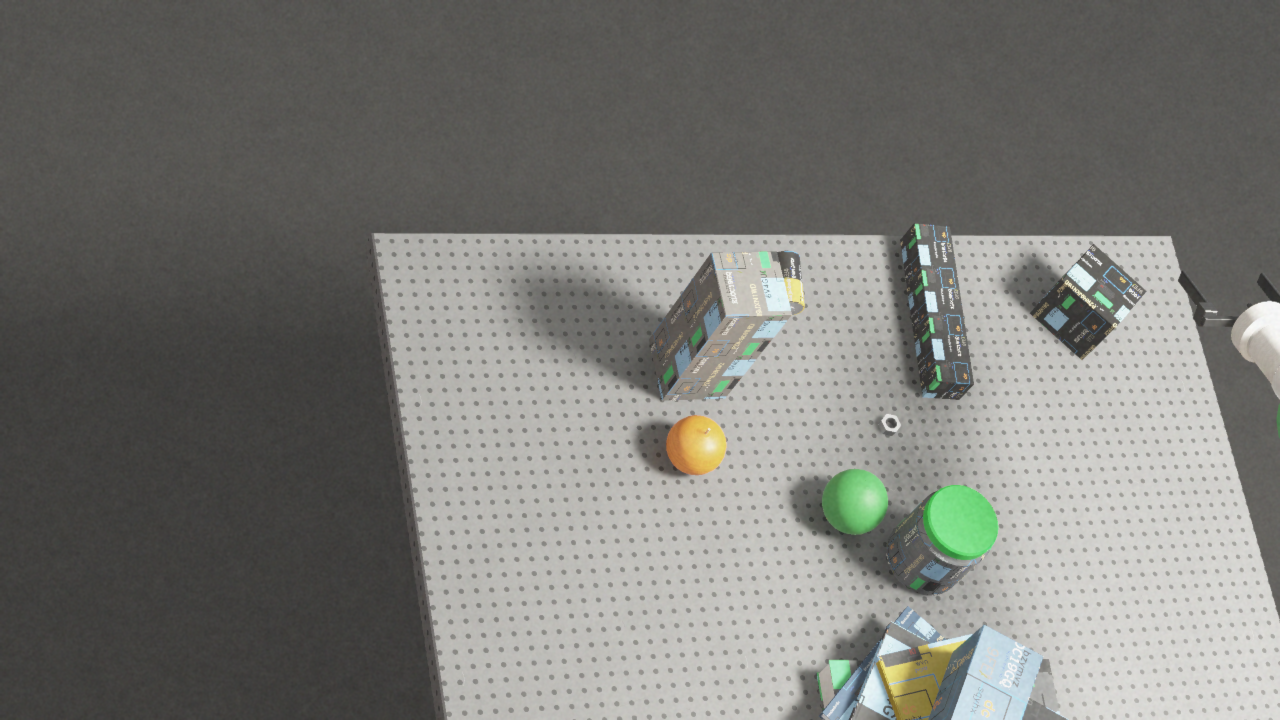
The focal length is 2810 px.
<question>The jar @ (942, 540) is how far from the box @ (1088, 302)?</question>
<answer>Approximately 0.37 m.</answer>
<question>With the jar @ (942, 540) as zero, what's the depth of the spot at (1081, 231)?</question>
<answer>Approximately 1.56 m.</answer>
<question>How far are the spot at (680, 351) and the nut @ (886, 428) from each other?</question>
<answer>Approximately 0.26 m.</answer>
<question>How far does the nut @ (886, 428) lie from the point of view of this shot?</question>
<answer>Approximately 2.93 m.</answer>
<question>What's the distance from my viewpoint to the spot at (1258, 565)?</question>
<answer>Approximately 3.01 m.</answer>
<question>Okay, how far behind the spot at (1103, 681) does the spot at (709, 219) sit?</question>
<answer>Approximately 1.23 m.</answer>
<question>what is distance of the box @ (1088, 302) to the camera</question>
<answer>Approximately 3.00 m.</answer>
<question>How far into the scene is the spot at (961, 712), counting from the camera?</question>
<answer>Approximately 2.65 m.</answer>
